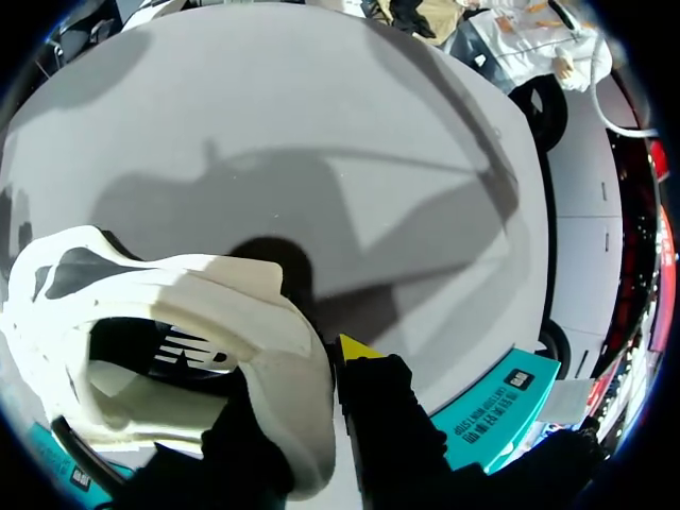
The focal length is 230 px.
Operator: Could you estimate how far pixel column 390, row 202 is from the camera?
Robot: 20.9 centimetres
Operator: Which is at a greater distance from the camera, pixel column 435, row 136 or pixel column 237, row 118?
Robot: pixel column 435, row 136
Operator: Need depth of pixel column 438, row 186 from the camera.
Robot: 23.3 centimetres
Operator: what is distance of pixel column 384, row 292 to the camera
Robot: 21.0 centimetres
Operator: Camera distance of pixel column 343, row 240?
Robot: 19.3 centimetres
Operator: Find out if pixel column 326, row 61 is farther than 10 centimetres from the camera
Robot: yes
